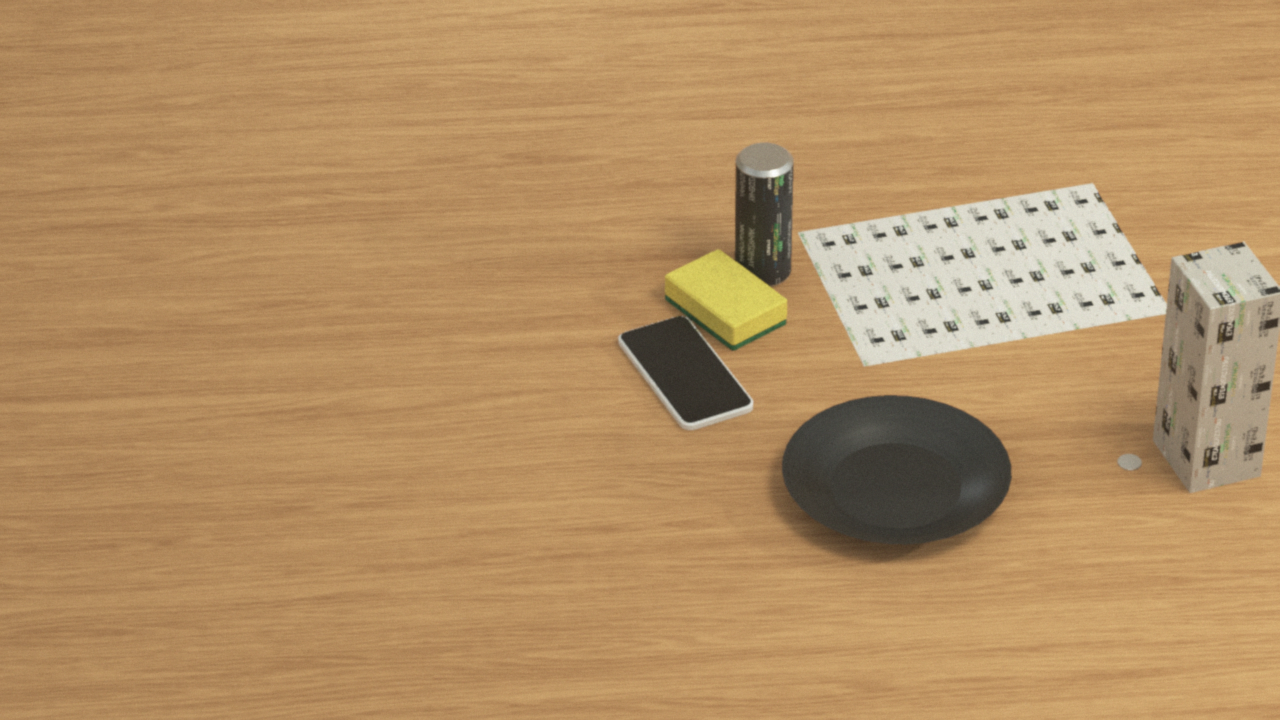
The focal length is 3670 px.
Given the point at [385, 557] and the point at [1167, 62], return the one closer to the camera. Answer in a sentence. The point at [385, 557] and the point at [1167, 62] differ in depth, and the closer of them is the point at [385, 557].
Is the phone seen at [685, 373] in excess of 420 cm from the lens? Reply YES or NO. NO.
What's the depth of the point at [796, 485] in this frame? Answer in a sentence. The point at [796, 485] lies at roughly 317 cm from the camera.
Based on this photo, what's the distance between the coin seen at [1129, 462] and the phone seen at [685, 373]? Answer in a sentence. Taking depth into account, the coin seen at [1129, 462] and the phone seen at [685, 373] are 41 cm apart.
What is the distance between the camera and the plate seen at [896, 469]? Answer in a sentence. The plate seen at [896, 469] sits 321 cm from the camera.
